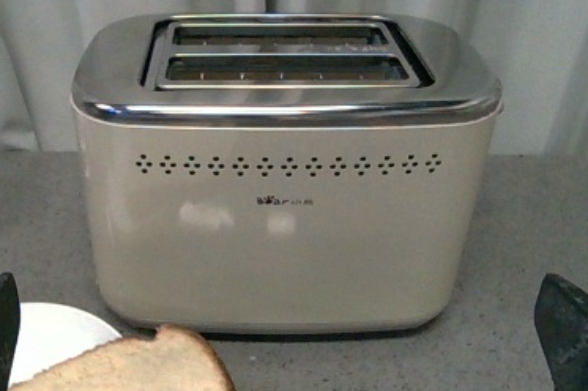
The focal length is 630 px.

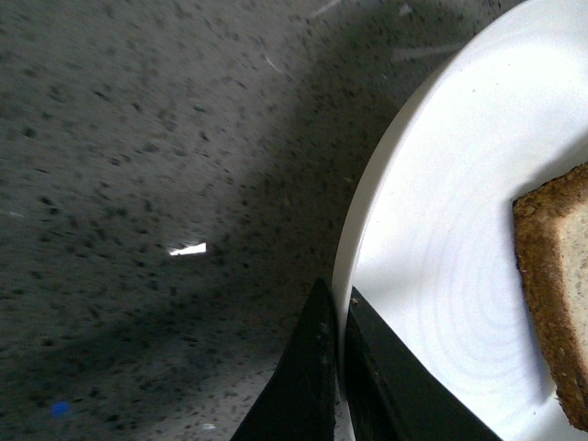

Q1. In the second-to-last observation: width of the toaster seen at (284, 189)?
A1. 23.3 cm

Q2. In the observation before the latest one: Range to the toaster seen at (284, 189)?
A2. 35.8 cm

